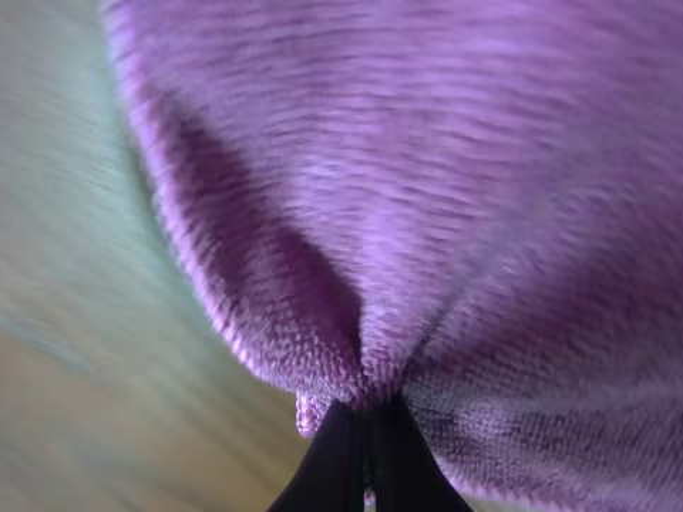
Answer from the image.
Find the distance between the point at (423, 87) and the camera. -> It's 2.4 inches away.
Range to the point at (613, 322)? -> 2.8 inches, roughly.
Need the camera-distance difference: the point at (160, 212) minus the point at (215, 26). -> It's 0.8 inches deeper.
If I'm looking through this camera, how far away is the point at (185, 195)? -> About 3.2 inches.
